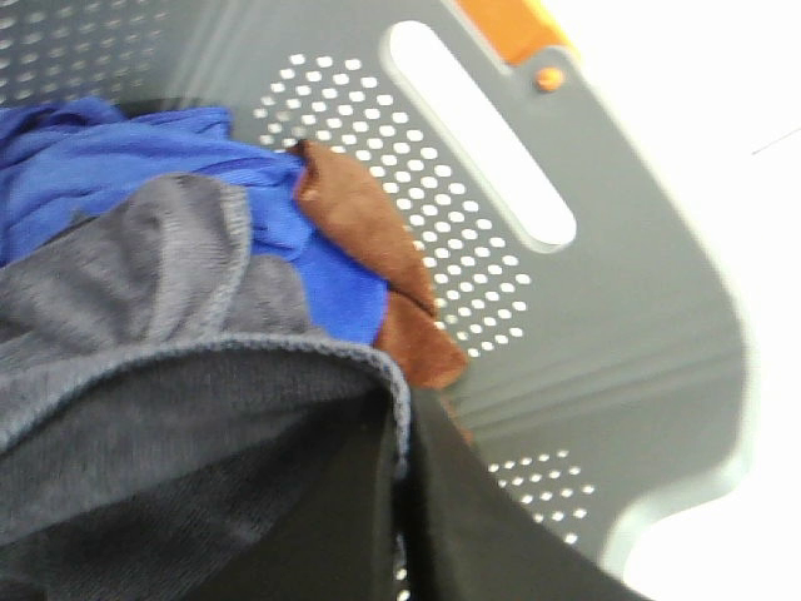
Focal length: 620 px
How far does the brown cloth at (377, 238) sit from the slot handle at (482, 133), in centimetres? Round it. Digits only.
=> 7
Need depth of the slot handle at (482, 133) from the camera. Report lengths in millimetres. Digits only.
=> 260
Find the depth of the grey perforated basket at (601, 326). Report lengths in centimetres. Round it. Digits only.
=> 26
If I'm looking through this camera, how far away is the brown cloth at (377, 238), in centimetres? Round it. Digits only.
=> 29
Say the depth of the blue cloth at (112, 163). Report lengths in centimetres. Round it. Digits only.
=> 25
